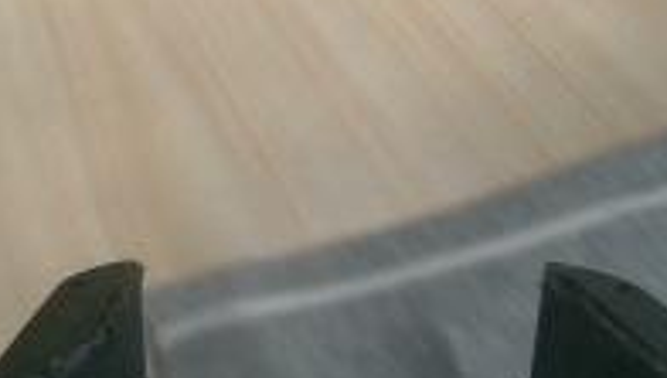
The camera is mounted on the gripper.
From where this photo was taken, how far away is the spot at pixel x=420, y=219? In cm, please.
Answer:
14.6 centimetres.
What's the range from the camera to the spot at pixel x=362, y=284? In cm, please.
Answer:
13.7 centimetres.
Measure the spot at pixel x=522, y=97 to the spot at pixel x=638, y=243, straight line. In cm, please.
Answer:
4.1 centimetres.
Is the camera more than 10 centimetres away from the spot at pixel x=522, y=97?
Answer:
Yep.
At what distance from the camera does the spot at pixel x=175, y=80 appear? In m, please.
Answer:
0.167 metres.
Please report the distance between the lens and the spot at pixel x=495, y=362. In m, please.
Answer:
0.129 metres.
